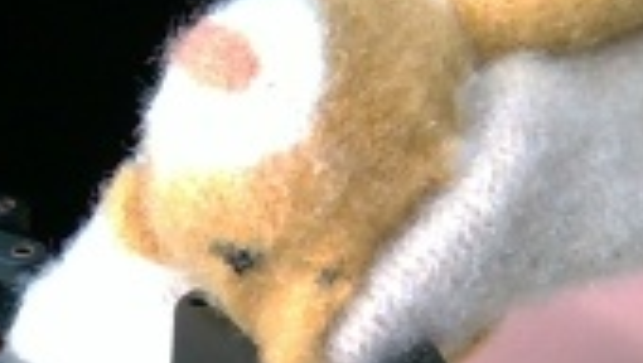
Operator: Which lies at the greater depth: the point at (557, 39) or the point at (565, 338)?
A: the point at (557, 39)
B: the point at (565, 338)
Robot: B
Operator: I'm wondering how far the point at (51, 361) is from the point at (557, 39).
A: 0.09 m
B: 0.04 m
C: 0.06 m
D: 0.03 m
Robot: A
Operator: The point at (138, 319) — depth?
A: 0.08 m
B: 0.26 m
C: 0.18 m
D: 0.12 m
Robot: D
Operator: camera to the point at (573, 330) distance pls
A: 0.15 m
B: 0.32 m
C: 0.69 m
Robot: B
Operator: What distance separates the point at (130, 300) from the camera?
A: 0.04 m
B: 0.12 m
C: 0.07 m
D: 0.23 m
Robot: B
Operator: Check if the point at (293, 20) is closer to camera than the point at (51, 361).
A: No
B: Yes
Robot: B
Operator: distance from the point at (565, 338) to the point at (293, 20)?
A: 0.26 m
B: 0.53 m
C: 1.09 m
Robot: A
